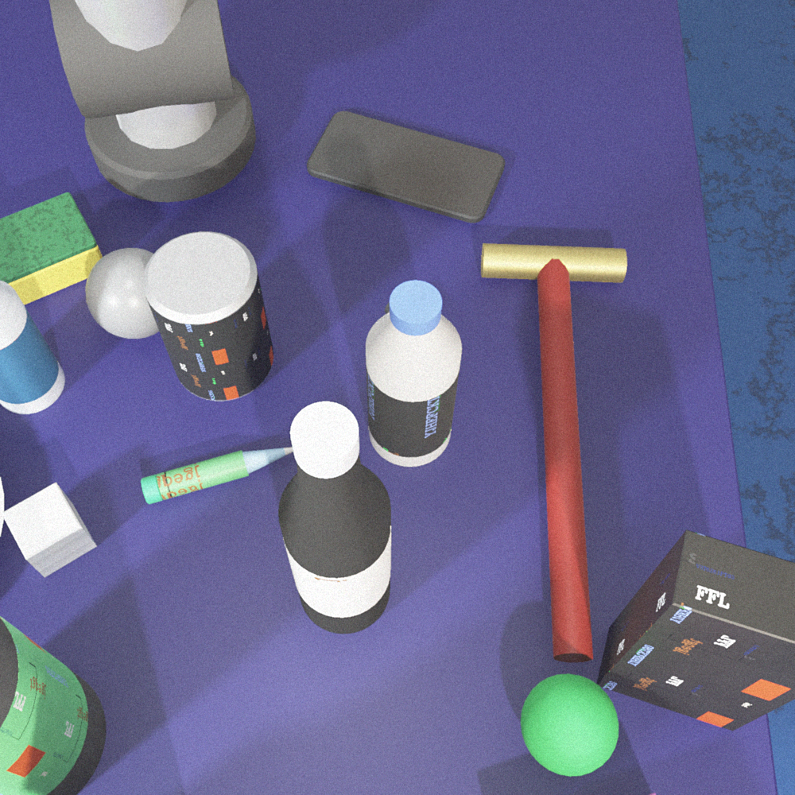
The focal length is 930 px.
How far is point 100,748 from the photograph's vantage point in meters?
0.558

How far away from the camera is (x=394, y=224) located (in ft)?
2.501

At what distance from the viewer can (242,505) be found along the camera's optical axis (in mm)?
642

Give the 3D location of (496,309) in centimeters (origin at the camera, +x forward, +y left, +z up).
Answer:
(72.3, -7.7, 6.8)

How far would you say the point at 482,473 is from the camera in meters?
0.655

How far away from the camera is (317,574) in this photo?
497 millimetres

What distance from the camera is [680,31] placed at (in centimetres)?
87.8

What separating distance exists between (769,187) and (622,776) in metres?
1.581

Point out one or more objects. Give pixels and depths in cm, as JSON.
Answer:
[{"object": "ball", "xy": [569, 724], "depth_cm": 52.0}, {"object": "box", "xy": [707, 634], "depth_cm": 44.7}]

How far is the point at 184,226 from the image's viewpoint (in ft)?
2.490

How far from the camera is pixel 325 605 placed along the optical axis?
547 mm

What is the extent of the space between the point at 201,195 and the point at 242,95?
9.3cm

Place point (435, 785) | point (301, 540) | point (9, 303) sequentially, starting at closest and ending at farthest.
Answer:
point (301, 540) < point (435, 785) < point (9, 303)

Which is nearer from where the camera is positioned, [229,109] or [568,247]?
[568,247]

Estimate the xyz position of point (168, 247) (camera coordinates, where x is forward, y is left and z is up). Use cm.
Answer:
(61.1, 15.0, 9.9)

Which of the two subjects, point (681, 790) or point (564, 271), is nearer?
point (681, 790)

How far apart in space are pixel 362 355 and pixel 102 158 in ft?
0.890

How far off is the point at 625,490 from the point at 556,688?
0.169 meters
